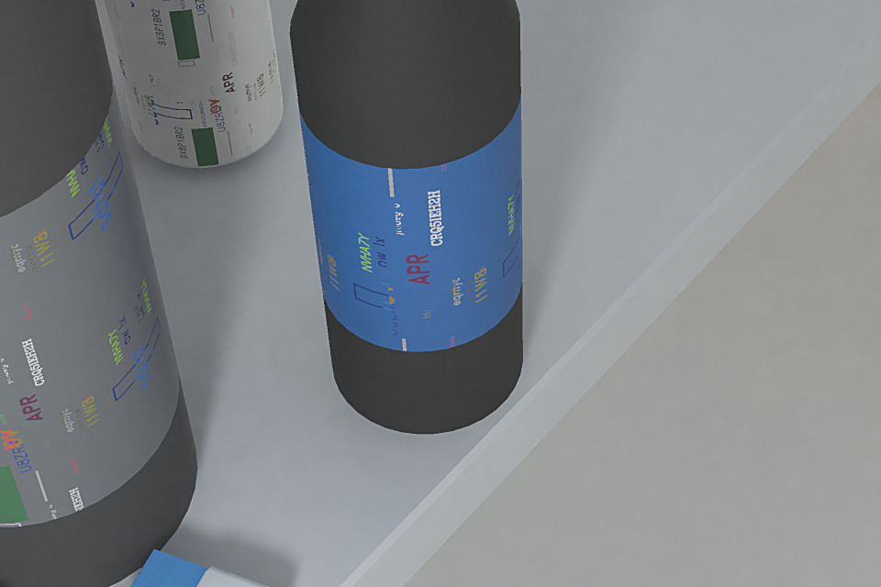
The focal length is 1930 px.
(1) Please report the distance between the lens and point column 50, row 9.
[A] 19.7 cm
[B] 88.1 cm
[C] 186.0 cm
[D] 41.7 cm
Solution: [D] 41.7 cm
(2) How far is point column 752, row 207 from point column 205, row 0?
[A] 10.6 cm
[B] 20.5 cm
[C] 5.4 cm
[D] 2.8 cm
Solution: [B] 20.5 cm
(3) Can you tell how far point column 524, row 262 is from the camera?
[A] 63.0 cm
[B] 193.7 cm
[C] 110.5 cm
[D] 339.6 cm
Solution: [A] 63.0 cm
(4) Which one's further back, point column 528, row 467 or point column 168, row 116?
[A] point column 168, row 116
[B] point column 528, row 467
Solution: [B] point column 528, row 467
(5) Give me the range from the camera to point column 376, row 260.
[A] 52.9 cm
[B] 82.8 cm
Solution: [A] 52.9 cm
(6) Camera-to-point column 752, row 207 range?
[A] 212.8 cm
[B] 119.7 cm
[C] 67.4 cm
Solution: [C] 67.4 cm
